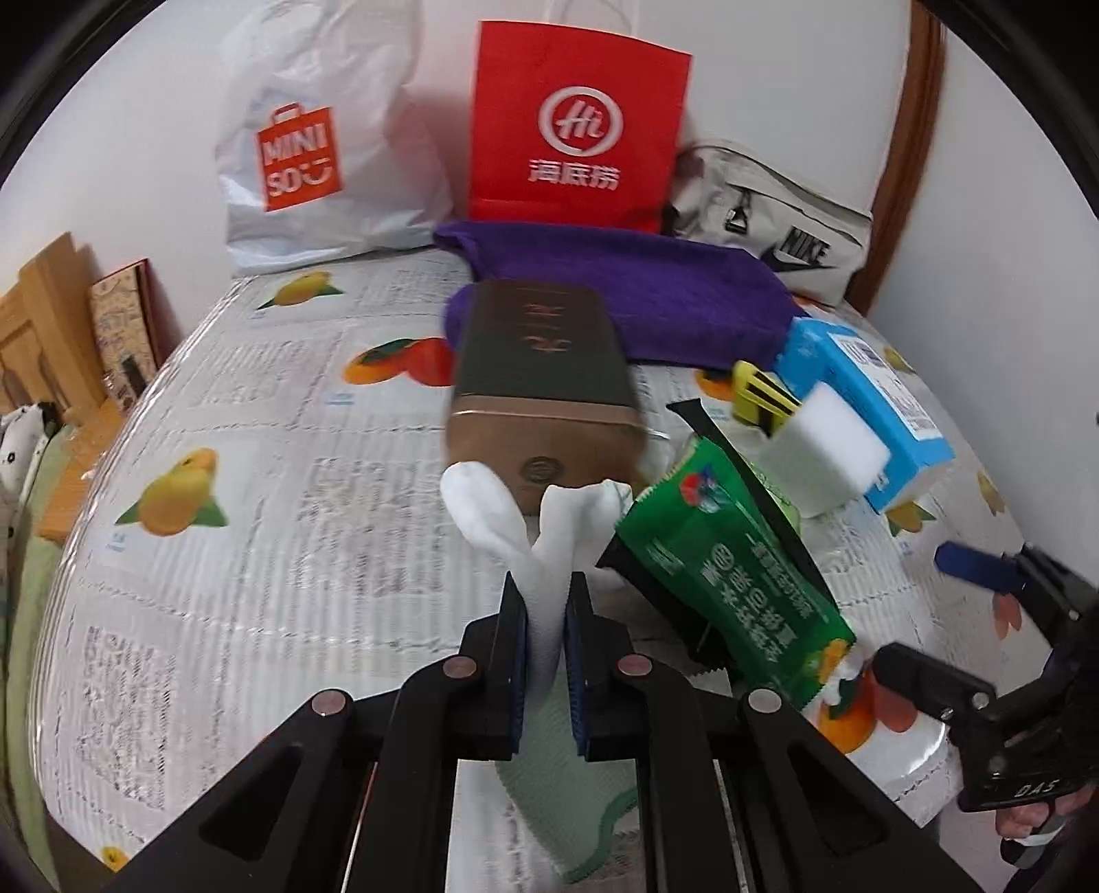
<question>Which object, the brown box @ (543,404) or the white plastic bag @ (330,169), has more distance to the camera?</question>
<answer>The white plastic bag.</answer>
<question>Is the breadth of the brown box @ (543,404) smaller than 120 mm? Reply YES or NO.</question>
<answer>YES.</answer>
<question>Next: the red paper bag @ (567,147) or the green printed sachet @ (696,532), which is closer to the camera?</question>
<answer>The green printed sachet.</answer>
